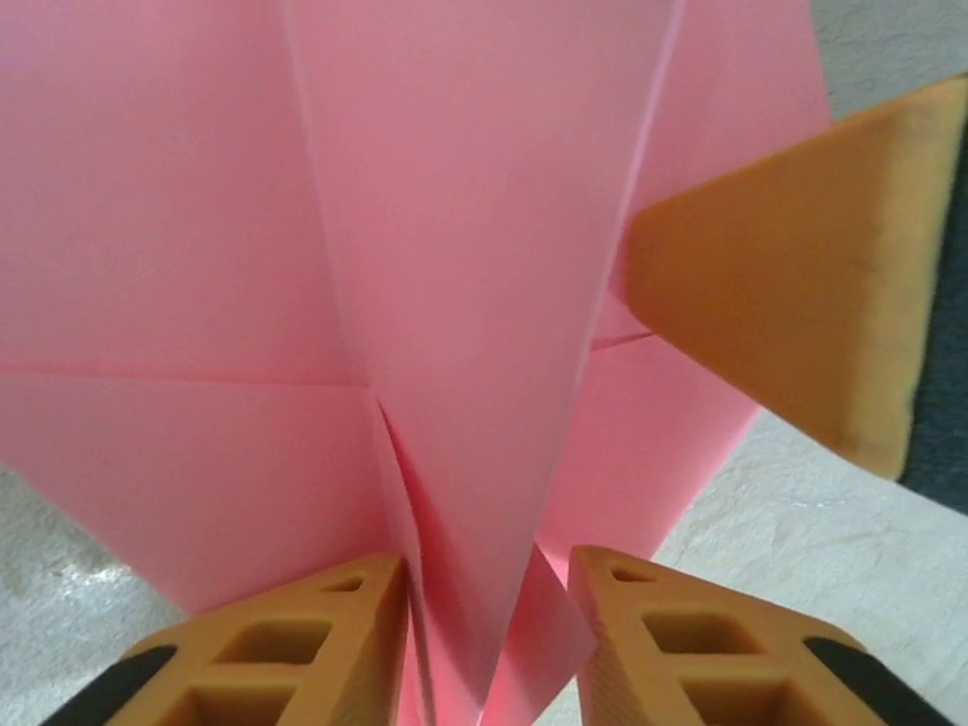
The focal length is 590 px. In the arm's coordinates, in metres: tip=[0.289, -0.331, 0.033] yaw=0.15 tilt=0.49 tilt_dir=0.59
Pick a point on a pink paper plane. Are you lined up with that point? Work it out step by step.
Pink paper plane: pixel (454, 227)
Where the gripper would land: (482, 574)
Error right in the picture ≈ -0.003 m
Error up in the picture ≈ 0.054 m
Picture right, in the arm's axes = (cos(yaw), sin(yaw)) = (cos(0.15), sin(0.15)) = (0.989, 0.149)
Picture up, in the arm's axes = (-sin(yaw), cos(yaw)) = (-0.149, 0.989)
Move = error right * picture right + error up * picture up = -0.003 * (0.989, 0.149) + 0.054 * (-0.149, 0.989) = (-0.011, 0.053) m
New position = tip + move = (0.289, -0.331) + (-0.011, 0.053) = (0.278, -0.278) m
Length of the move = sqrt((-0.011)^2 + 0.053^2) = 0.054 m
Lined up (within 0.02 m)? 0.054 >= 0.02, so no
